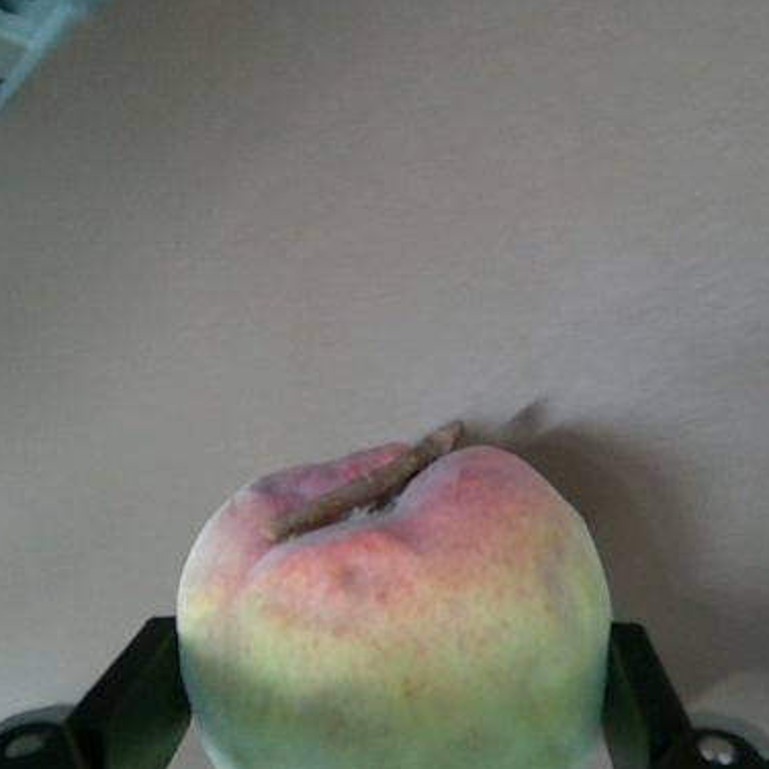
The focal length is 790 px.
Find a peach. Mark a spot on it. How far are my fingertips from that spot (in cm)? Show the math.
Where the fingertips would meet: at (403, 647), depth ≈ 16.4 cm
Peach: at (393, 647), depth ≈ 12.1 cm
Ahead = object depth − fingertip depth = 12.1 − 16.4 = -4.3 cm
Right of the fingertips ≈ 0.1 cm
Down from the fingertips ≈ -1.6 cm
Total distance = √(ahead² + right² + down²) = √((-4.3)² + 0.1² + (-1.6)²) = 4.6 cm
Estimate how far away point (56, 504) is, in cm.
25.5
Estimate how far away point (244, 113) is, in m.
0.226
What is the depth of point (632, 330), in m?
0.177
